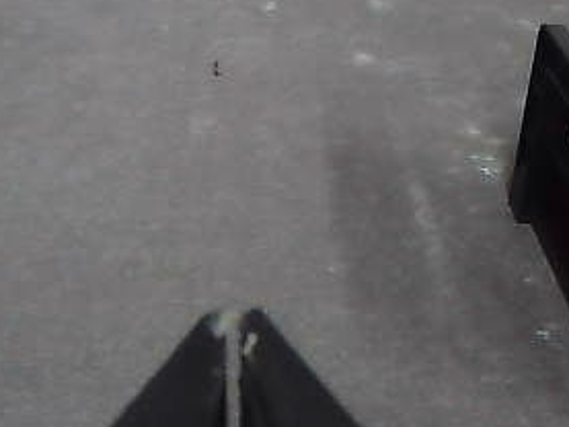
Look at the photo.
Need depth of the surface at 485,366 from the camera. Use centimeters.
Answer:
30.5
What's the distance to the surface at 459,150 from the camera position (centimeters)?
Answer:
41.0
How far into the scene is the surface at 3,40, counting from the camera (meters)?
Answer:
0.496
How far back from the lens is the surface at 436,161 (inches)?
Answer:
15.8
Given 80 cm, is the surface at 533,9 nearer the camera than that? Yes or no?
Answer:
Yes.
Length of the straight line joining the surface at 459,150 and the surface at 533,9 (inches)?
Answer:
6.6
